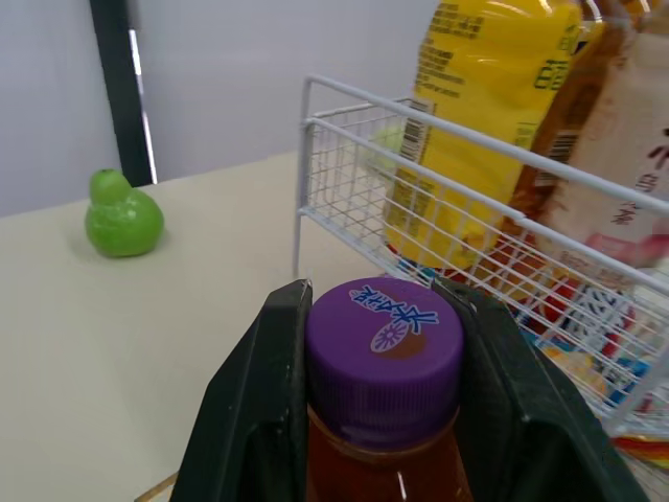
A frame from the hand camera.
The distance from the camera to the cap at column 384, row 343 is 7.3 cm.
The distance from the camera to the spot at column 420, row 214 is 21.0 cm.
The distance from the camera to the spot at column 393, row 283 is 8.9 cm.
